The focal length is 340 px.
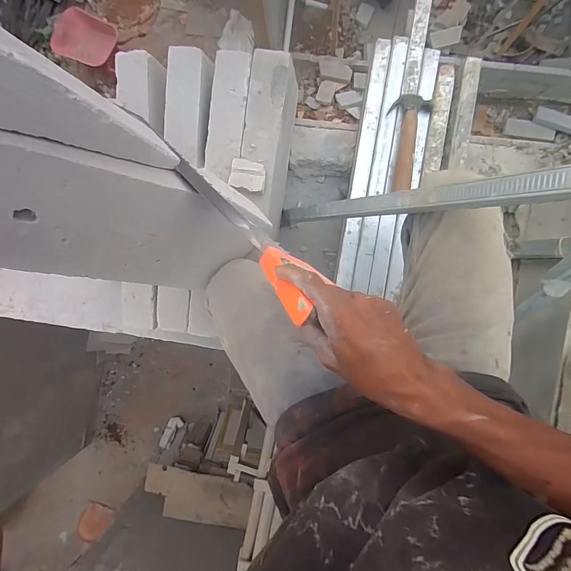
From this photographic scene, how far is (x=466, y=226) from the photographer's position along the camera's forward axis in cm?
46.8

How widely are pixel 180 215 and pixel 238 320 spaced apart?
21.0 centimetres

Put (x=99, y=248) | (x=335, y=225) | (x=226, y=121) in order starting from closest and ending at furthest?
(x=99, y=248) → (x=226, y=121) → (x=335, y=225)

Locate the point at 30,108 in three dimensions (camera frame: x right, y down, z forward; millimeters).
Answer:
(-211, -146, 269)

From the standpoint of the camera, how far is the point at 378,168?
792 mm

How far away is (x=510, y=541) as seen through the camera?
230 millimetres

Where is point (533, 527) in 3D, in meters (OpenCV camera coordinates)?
(0.161, 0.157, 0.234)

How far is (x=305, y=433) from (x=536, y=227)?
707mm

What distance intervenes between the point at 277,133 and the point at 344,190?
299 millimetres

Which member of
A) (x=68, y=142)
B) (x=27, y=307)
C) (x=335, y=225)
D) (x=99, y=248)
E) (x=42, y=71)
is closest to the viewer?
(x=42, y=71)

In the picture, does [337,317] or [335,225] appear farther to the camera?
[335,225]

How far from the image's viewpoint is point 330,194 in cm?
92.8

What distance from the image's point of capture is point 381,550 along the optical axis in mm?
248

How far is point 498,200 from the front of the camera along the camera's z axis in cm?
39.3

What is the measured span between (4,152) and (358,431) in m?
0.48

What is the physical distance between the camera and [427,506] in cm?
27.7

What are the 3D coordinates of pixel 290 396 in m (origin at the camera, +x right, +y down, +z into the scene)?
(0.006, 0.163, 0.515)

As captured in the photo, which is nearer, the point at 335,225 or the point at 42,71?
the point at 42,71

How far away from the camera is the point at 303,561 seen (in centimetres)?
24.9

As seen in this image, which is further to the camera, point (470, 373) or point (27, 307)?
point (27, 307)

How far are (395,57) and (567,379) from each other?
760mm

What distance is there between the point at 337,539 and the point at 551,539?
144 millimetres

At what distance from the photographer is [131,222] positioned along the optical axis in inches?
16.82
